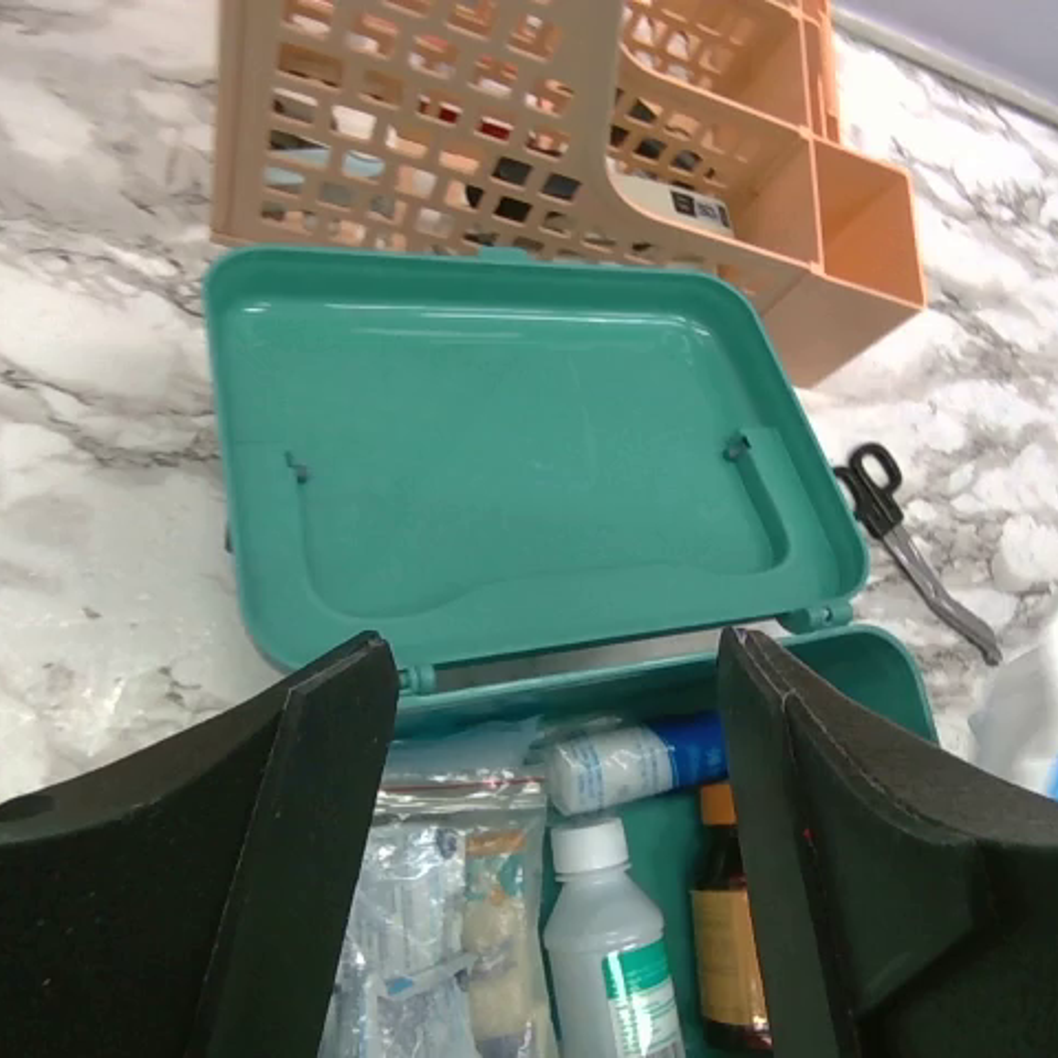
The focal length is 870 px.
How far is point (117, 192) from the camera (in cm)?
36.1
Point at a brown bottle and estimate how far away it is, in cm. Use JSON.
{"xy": [721, 929], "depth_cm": 33.6}
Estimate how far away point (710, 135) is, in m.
0.425
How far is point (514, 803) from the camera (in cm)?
29.5
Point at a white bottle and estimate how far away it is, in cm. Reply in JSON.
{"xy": [600, 951], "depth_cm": 30.5}
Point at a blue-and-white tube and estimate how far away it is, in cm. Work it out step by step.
Pixel: (644, 761)
Edges: (628, 726), (643, 799)
Span in pixels = √((643 - 628)² + (799 - 726)²) = 75 px
Actual span ≈ 3.0 cm
Distance from the camera = focal length × actual span / span in pixels = 870 × 3.0 / 75 = 34.8 cm
